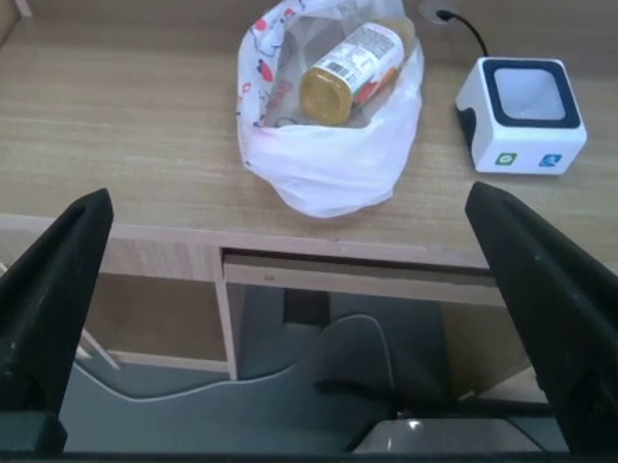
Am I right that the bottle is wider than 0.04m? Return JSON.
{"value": true}
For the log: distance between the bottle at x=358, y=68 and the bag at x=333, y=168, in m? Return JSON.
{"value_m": 0.152}
